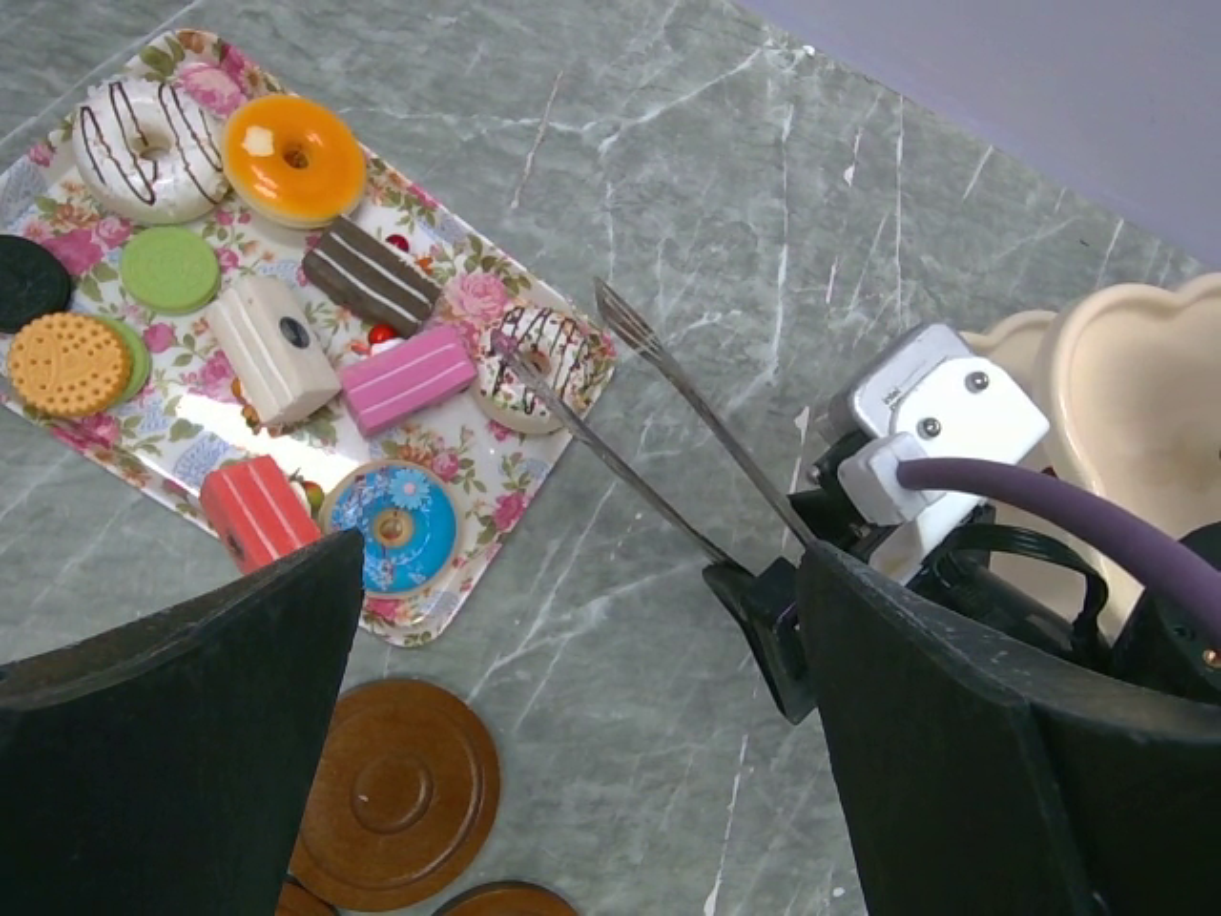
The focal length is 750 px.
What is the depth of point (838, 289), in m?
0.527
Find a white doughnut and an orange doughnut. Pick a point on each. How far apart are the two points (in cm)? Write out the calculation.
White doughnut: at (145, 151), depth ≈ 36.1 cm
Orange doughnut: at (294, 161), depth ≈ 39.3 cm
Offset across the image ≈ 6.0 cm
Depth offset = 39.3 - 36.1 = 3.2 cm
Total distance = sqrt(offset across the image^2 + depth offset^2) = sqrt(6.0^2 + 3.2^2) = 6.8 cm
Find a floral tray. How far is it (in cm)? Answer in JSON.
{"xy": [184, 428], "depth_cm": 36.9}
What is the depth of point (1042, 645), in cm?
22.0
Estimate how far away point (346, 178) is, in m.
0.389
